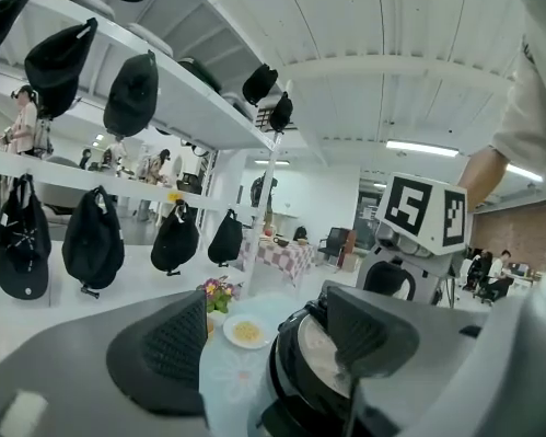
<question>Quick check: how far is the surface at (274,264) from the surface at (293,214)?</question>
<answer>approx 11.4 ft</answer>
<question>How far is the surface at (379,231) from me, looking through this camera?</question>
<answer>I'd say 0.6 ft.</answer>
<question>depth from camera for the surface at (402,93)</question>
<answer>That's 4.9 ft.</answer>
